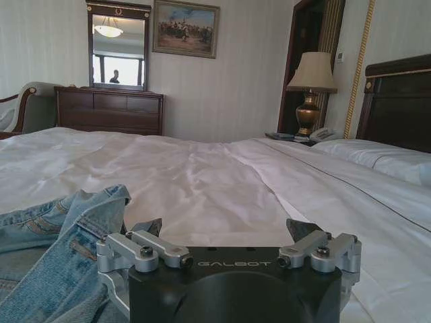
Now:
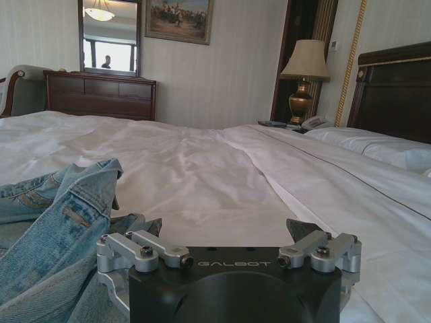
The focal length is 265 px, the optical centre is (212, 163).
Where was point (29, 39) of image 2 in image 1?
[41, 57]
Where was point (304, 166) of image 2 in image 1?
[315, 184]
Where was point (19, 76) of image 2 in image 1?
[30, 92]
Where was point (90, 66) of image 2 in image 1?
[99, 81]
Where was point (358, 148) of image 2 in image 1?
[369, 162]
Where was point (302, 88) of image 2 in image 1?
[309, 100]
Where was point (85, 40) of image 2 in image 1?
[94, 55]
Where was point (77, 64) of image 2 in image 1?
[87, 80]
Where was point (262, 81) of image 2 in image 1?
[268, 93]
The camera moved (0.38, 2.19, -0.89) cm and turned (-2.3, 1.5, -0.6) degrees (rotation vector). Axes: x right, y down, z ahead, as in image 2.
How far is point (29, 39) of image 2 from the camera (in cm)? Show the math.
Same point in image 1: (41, 57)
Lens distortion: small
Corrected for the turn = (41, 57) rotated by (2.3, -1.5, 0.6) degrees = (29, 41)
Shift in y = 41 - 39 = 2 px, too small to triangulate
Estimated depth ≈ 304.9 cm
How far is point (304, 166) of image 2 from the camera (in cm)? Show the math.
Same point in image 1: (315, 184)
Lens distortion: small
Corrected for the turn = (315, 184) rotated by (2.3, -1.5, 0.6) degrees = (307, 174)
Shift in y = 174 - 166 = 8 px, too small to triangulate
Estimated depth ≈ 71.7 cm
